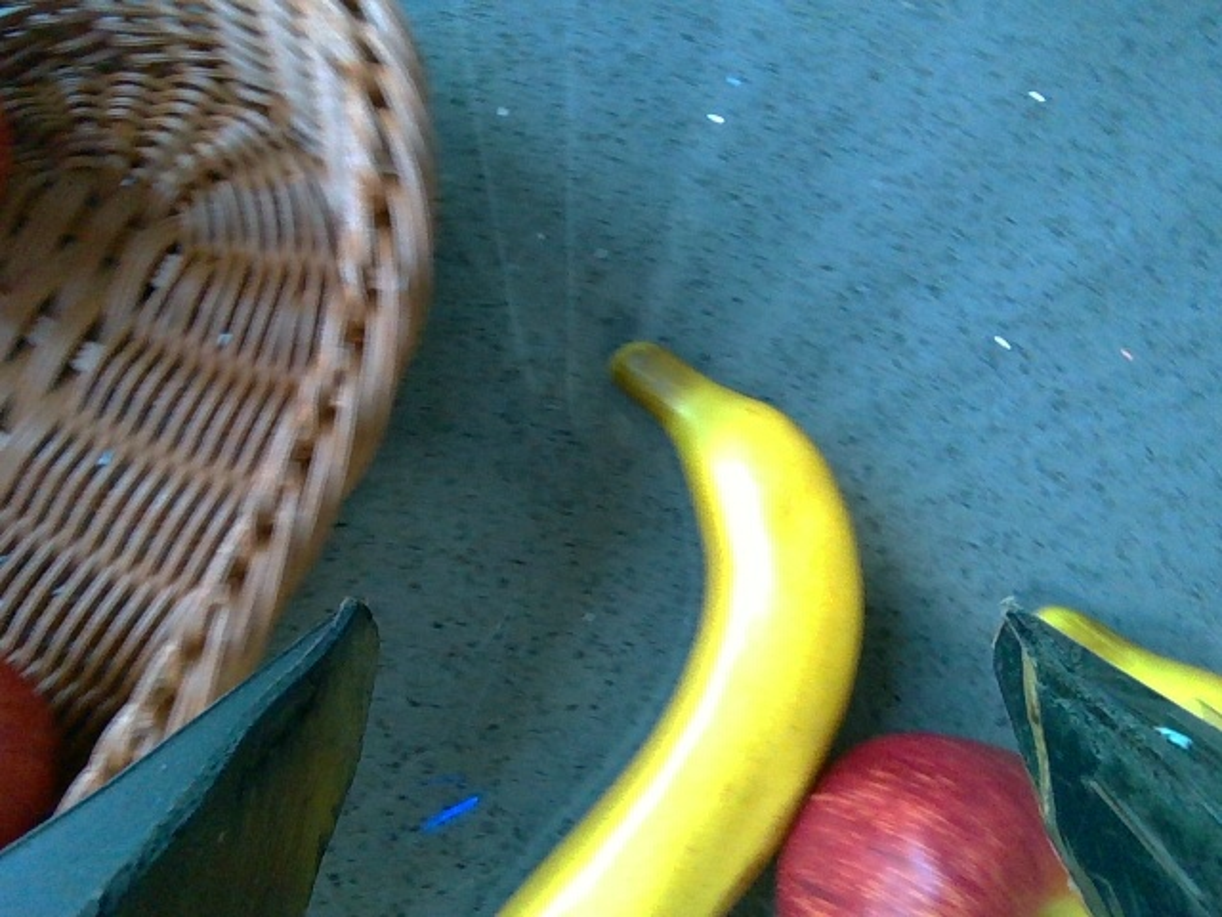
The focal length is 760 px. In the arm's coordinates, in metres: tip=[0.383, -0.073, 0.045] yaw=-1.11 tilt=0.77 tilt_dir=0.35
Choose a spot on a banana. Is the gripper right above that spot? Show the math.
Banana: pixel (697, 810)
Where the gripper would land: (585, 641)
Offset right in the picture ≈ 0.023 m
Offset up in the picture ≈ -0.038 m
Picture right, in the arm's axes = (cos(yaw), sin(yaw)) = (cos(-1.11), sin(-1.11)) = (0.445, -0.896)
Picture up, in the arm's axes = (-sin(yaw), cos(yaw)) = (0.896, 0.445)
Move = offset right · picture right + offset up · picture up = 0.023 · (0.445, -0.896) + (-0.038) · (0.896, 0.445) = (-0.024, -0.038) m
Target = tip + move = (0.383, -0.073) + (-0.024, -0.038) = (0.359, -0.111) m
Distance to move = √((-0.024)² + (-0.038)²) = 0.045 m
Lined up (within 0.02 m)? 0.045 ≥ 0.02, so no
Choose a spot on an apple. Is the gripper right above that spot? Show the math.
Apple: pixel (919, 822)
Where the gripper would land: (585, 641)
Offset right in the picture ≈ 0.063 m
Offset up in the picture ≈ -0.036 m
Picture right, in the arm's axes = (cos(yaw), sin(yaw)) = (cos(-1.11), sin(-1.11)) = (0.445, -0.896)
Picture up, in the arm's axes = (-sin(yaw), cos(yaw)) = (0.896, 0.445)
Move = offset right · picture right + offset up · picture up = 0.063 · (0.445, -0.896) + (-0.036) · (0.896, 0.445) = (-0.004, -0.072) m
Target = tip + move = (0.383, -0.073) + (-0.004, -0.072) = (0.379, -0.145) m
Distance to move = √((-0.004)² + (-0.072)²) = 0.072 m
Lined up (within 0.02 m)? 0.072 ≥ 0.02, so no
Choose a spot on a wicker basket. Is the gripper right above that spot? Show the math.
Wicker basket: pixel (218, 214)
Where the gripper would land: (585, 641)
Offset right in the picture ≈ -0.113 m
Offset up in the picture ≈ 0.120 m
Picture right, in the arm's axes = (cos(yaw), sin(yaw)) = (cos(-1.11), sin(-1.11)) = (0.445, -0.896)
Picture up, in the arm's axes = (-sin(yaw), cos(yaw)) = (0.896, 0.445)
Move = offset right · picture right + offset up · picture up = -0.113 · (0.445, -0.896) + 0.120 · (0.896, 0.445) = (0.057, 0.155) m
Target = tip + move = (0.383, -0.073) + (0.057, 0.155) = (0.440, 0.082) m
Distance to move = √(0.057² + 0.155²) = 0.165 m
Lined up (within 0.02 m)? 0.165 ≥ 0.02, so no
